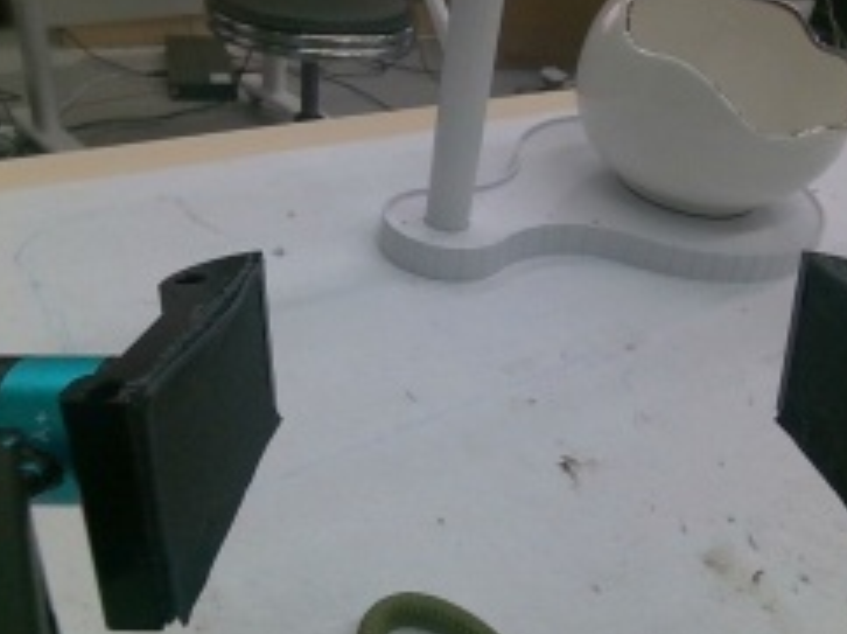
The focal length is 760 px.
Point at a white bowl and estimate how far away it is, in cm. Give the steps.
Pixel: (715, 92)
Edge pixels: (593, 31), (828, 163)
Size in pixels = √((828 - 593)² + (163 - 31)²) = 270 px
True size ≈ 12.4 cm
Distance from the camera = focal length · true size / size in pixels = 760 · 12.4 / 270 = 34.9 cm
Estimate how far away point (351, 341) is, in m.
0.282
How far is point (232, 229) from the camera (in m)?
0.337
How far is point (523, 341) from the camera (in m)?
0.297
